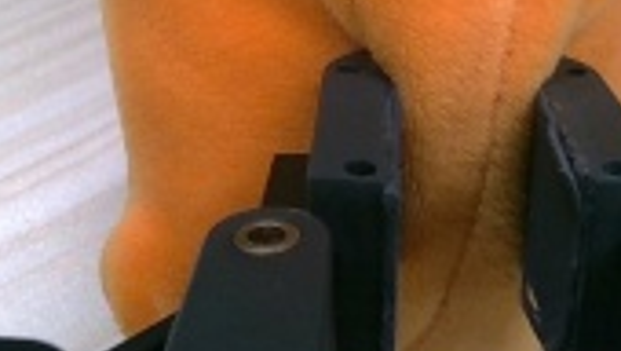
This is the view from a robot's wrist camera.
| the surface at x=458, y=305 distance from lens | 4.1 inches. |
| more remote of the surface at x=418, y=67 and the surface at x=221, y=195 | The surface at x=221, y=195. |
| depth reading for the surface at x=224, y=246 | 2.9 inches. |
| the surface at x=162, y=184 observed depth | 4.6 inches. |
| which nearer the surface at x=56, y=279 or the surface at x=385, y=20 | The surface at x=385, y=20. |
